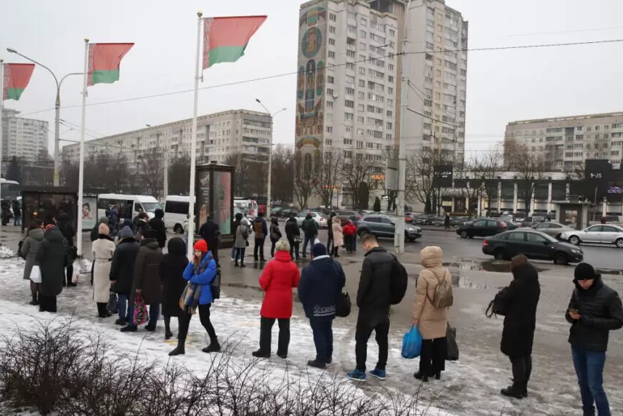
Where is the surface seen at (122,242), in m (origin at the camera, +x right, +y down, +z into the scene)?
(-3.09, 0.57, 8.54)

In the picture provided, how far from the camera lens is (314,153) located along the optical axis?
7610 cm

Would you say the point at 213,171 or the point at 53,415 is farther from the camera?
the point at 213,171

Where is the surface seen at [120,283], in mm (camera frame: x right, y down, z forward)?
(-3063, 1212, 8404)

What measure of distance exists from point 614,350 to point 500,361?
230 cm

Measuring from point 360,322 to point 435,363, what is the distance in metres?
1.13

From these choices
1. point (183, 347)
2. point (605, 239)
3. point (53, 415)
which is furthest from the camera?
point (605, 239)

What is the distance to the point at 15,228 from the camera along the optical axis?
32240 millimetres

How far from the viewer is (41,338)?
217 inches

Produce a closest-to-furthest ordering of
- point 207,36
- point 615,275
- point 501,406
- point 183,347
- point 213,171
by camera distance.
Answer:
point 501,406, point 183,347, point 207,36, point 615,275, point 213,171

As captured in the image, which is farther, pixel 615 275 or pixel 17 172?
pixel 17 172

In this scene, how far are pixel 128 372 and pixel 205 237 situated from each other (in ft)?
30.1

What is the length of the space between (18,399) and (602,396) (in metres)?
5.44

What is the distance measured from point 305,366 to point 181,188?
69.5 m

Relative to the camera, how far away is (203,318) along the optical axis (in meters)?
6.94

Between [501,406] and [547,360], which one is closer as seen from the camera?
[501,406]

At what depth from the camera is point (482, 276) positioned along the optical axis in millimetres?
16468

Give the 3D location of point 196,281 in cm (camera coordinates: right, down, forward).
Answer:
(-151, 96, 682)

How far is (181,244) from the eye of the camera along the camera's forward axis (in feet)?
23.6

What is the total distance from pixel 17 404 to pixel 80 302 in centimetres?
606

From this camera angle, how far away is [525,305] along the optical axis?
5777 mm

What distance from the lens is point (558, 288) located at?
553 inches

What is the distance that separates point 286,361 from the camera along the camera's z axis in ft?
21.8
